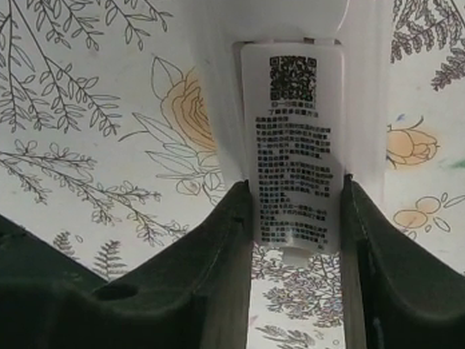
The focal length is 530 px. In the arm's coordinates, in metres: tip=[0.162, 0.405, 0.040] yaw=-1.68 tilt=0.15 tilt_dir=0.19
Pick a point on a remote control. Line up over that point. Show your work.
Remote control: at (297, 153)
Spot straight below the gripper: (298, 192)
Gap right in the image ≈ 0.001 m
Gap up in the image ≈ 0.022 m
Image right, in the arm's axes = (cos(yaw), sin(yaw)) = (cos(-1.68), sin(-1.68)) = (-0.109, -0.994)
Image up, in the arm's axes = (-sin(yaw), cos(yaw)) = (0.994, -0.109)
Move = gap right × image right + gap up × image up = 0.001 × (-0.109, -0.994) + 0.022 × (0.994, -0.109) = (0.022, -0.003) m
Target = tip + move = (0.162, 0.405) + (0.022, -0.003) = (0.184, 0.402) m
Distance to move = √(0.022² + (-0.003)²) = 0.022 m
Lined up to begin with (within 0.02 m)? 0.022 ≥ 0.02, so no
